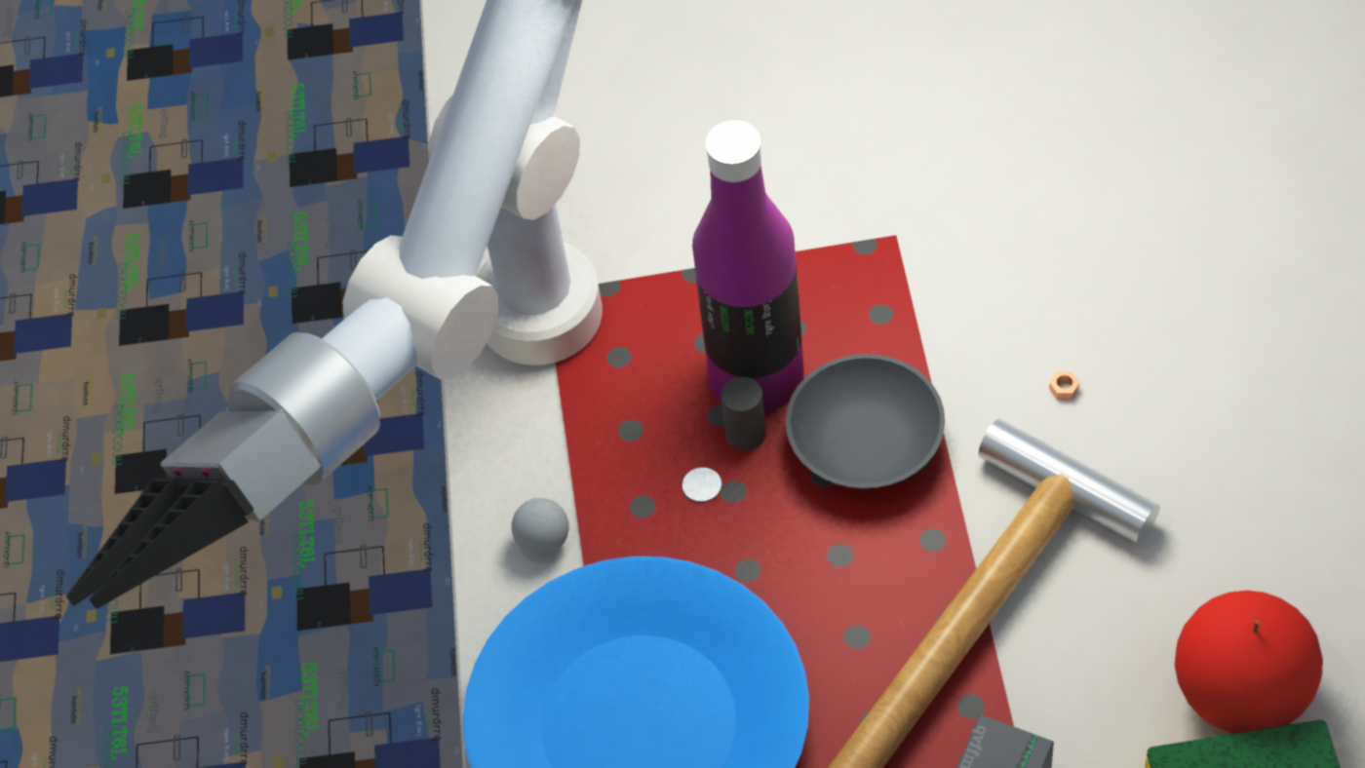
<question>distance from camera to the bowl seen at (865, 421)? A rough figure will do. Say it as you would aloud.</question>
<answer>one hundred fifty-eight centimetres</answer>
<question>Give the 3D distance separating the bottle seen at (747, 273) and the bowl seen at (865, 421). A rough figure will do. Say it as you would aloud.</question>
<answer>sixteen centimetres</answer>
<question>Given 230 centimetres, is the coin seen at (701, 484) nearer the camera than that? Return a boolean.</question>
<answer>true</answer>
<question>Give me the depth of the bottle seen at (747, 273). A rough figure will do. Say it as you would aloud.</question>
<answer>one hundred forty-eight centimetres</answer>
